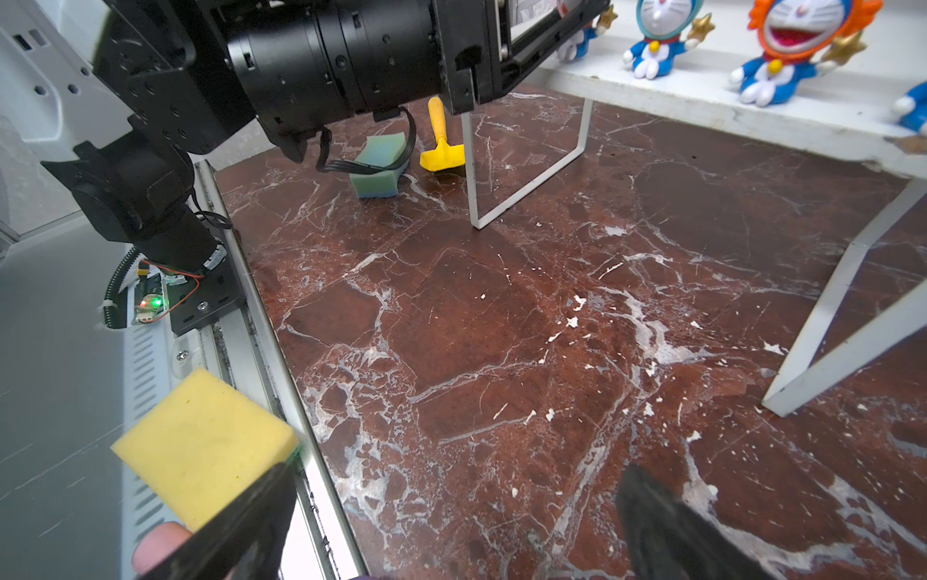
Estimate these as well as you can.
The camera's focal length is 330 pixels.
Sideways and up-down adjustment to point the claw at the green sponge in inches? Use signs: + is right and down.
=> (-3.5, -2.0)
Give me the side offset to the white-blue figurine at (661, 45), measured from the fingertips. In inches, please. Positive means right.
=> 4.5
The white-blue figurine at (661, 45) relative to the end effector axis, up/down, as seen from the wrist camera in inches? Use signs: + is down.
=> -4.7
